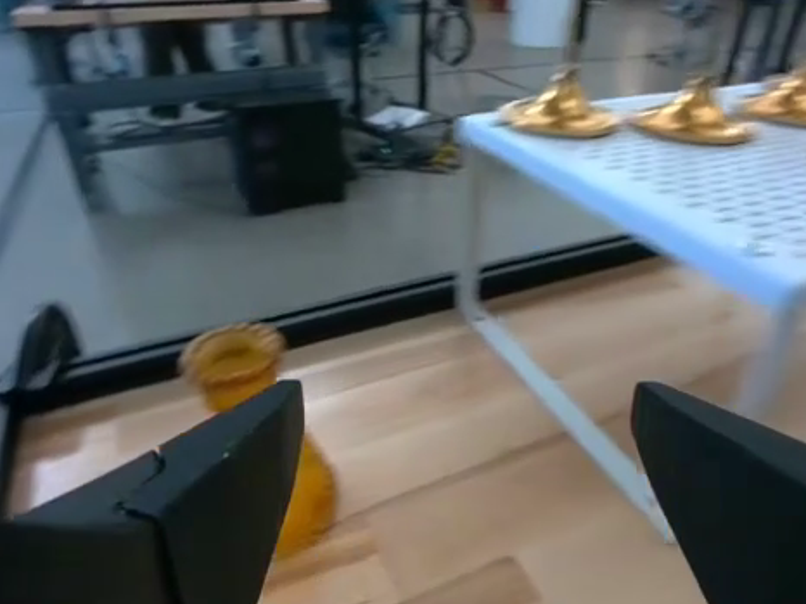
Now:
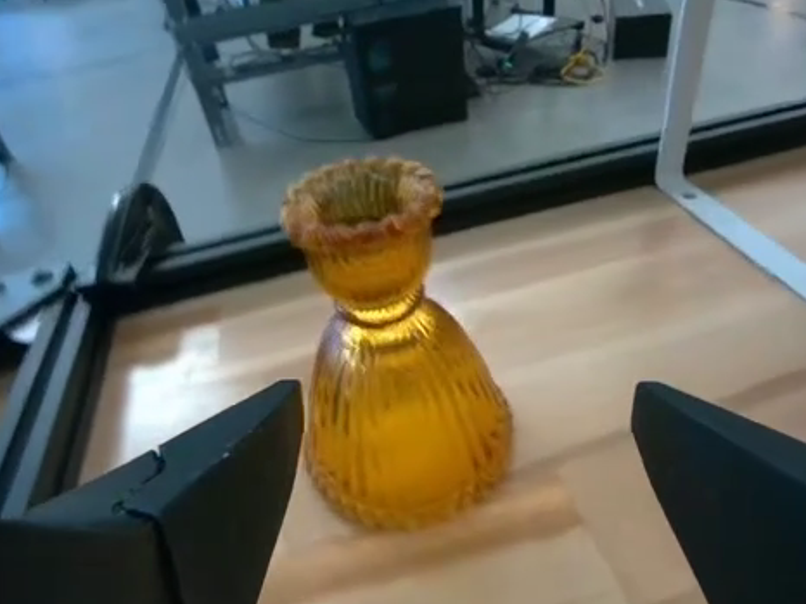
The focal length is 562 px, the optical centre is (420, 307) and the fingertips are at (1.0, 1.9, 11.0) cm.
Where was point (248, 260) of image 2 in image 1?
[139, 369]
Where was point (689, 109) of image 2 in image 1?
[476, 256]
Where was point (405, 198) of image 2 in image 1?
[261, 357]
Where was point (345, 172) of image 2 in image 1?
[224, 335]
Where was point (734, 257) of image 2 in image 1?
[500, 364]
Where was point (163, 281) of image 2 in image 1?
[69, 387]
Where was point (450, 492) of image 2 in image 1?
[293, 537]
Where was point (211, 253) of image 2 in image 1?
[110, 364]
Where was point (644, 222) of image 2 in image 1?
[445, 337]
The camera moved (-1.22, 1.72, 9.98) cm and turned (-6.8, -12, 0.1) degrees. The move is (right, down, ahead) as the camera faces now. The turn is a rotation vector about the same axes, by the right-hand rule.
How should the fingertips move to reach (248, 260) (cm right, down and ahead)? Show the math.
Match in image 1: (139, 369)
Lens distortion: small
With the camera's turn undone = (139, 369) rotated by (6.8, 12, -0.1) degrees = (275, 300)
Disparity in y = 300 - 260 = 40 px
Pixels from centre = 300 - 307 = -7 px
Depth = (focal length * move down - pixels from centre * move ahead) / disparity = (562 * 1.72 - (-7) * 9.98) / 40 = (966.64 - (-69.86)) / 40 = 1036.5 / 40 = 25.9 cm
Right of the camera = (x - centre x) * depth / focal length = (248 - 420) * 25.9 / 562 = -7.9 cm
Down from the camera = (y - centre y) * depth / focal length = (260 - 307) * 25.9 / 562 = -2.2 cm
From the fingertips = (right, down, depth) - fingertips = (-7.9, -2.2, 25.9) - (1.0, 1.9, 11.0) = (-8.9, -4.1, 14.9) cm
Between the fingers? no
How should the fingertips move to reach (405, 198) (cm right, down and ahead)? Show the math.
Match in image 1: (261, 357)
Lens distortion: small
With the camera's turn undone = (261, 357) rotated by (6.8, 12, -0.1) degrees = (383, 290)
Disparity in y = 290 - 198 = 92 px
Pixels from centre = 290 - 307 = -17 px
Depth = (focal length * move down - pixels from centre * move ahead) / disparity = (562 * 1.72 - (-17) * 9.98) / 92 = (966.64 - (-169.66)) / 92 = 1136.3 / 92 = 12.4 cm
Right of the camera = (x - centre x) * depth / focal length = (405 - 420) * 12.4 / 562 = -0.3 cm
Down from the camera = (y - centre y) * depth / focal length = (198 - 307) * 12.4 / 562 = -2.4 cm
From the fingertips = (right, down, depth) - fingertips = (-0.3, -2.4, 12.4) - (1.0, 1.9, 11.0) = (-1.3, -4.3, 1.4) cm
Between the fingers? no
